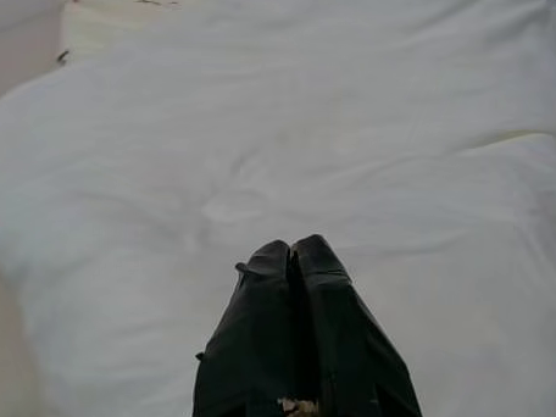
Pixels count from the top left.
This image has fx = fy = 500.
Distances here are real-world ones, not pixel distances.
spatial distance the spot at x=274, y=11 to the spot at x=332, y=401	41cm
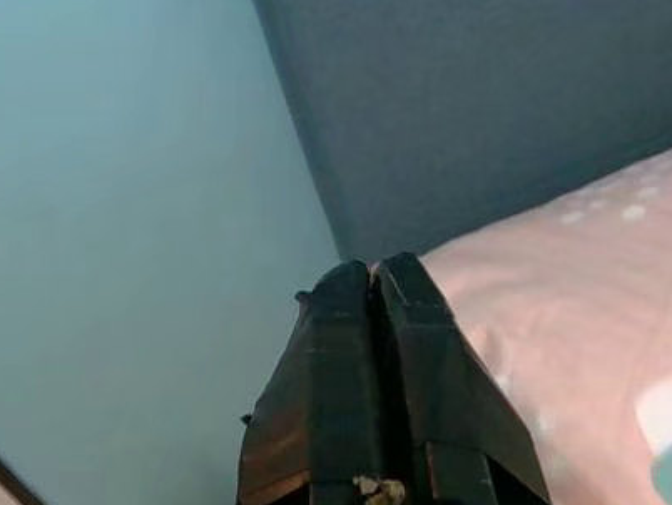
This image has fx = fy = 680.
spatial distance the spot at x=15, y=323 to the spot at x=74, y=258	10cm
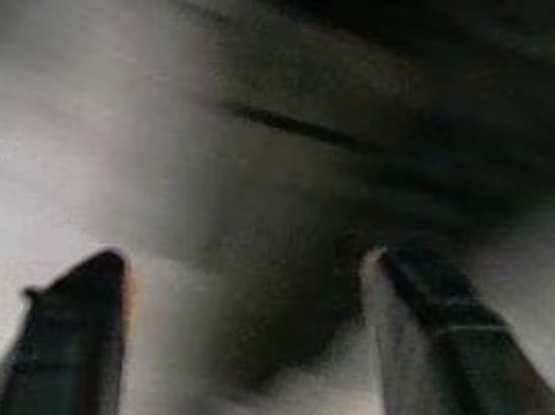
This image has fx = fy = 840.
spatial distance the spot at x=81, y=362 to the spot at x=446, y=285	4cm
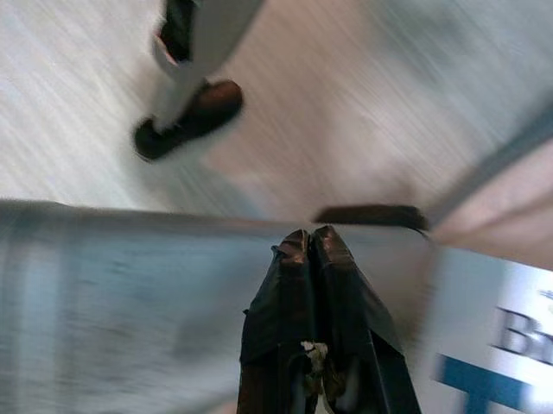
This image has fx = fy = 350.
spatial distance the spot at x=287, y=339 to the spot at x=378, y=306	2cm
